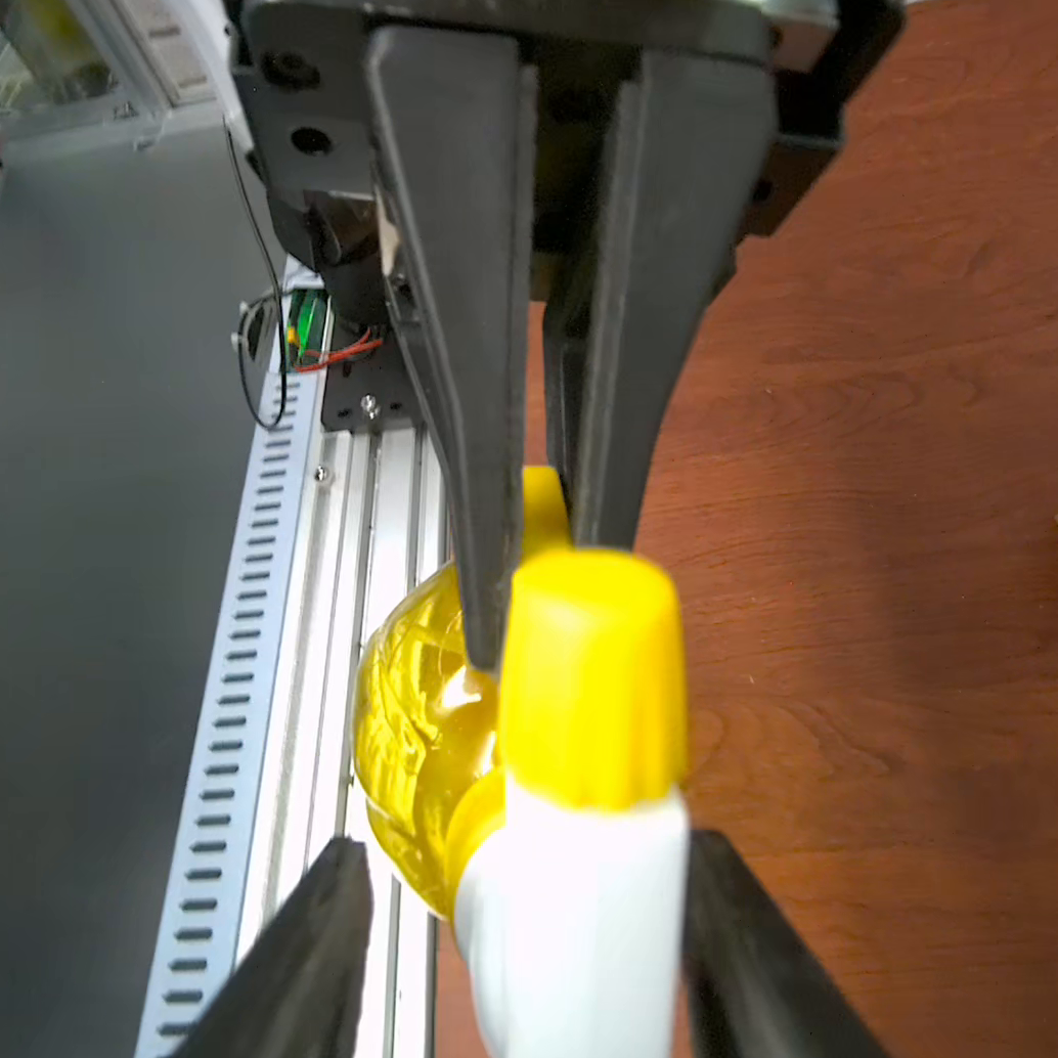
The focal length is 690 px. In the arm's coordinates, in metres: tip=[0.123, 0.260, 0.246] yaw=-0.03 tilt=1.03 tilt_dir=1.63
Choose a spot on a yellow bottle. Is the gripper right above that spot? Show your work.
Yellow bottle: at (425, 705)
Spot straight below the gripper: (614, 927)
Gap right in the image ≈ -0.017 m
Gap up in the image ≈ 0.022 m
Image right, in the arm's axes = (cos(yaw), sin(yaw)) = (cos(-0.03), sin(-0.03)) = (1.000, -0.030)
Image up, in the arm's axes = (-sin(yaw), cos(yaw)) = (0.030, 1.000)
Move = gap right * image right + gap up * image up = -0.017 * (1.000, -0.030) + 0.022 * (0.030, 1.000) = (-0.016, 0.023) m
Goal = tip + move = (0.123, 0.260) + (-0.016, 0.023) = (0.107, 0.283) m
Distance to move = sqrt((-0.016)^2 + 0.023^2) = 0.028 m
Lined up (within 0.02 m)? 0.028 >= 0.02, so no
